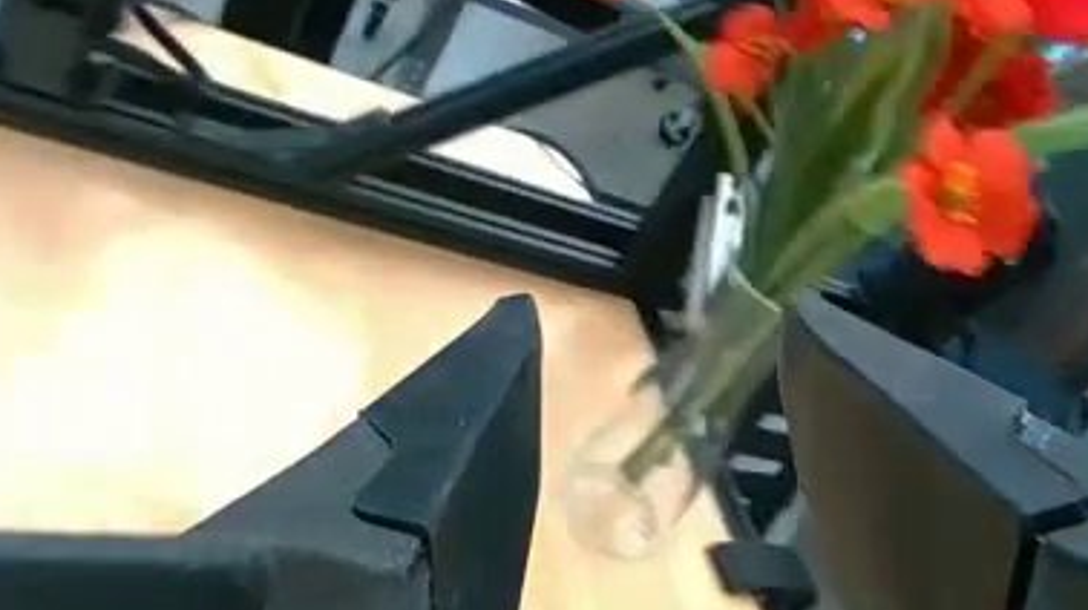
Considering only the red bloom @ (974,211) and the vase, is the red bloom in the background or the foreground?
The foreground.
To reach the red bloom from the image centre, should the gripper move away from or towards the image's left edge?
Away from.
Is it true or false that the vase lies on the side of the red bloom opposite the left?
False.
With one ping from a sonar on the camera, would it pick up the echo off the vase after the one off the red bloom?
Yes.
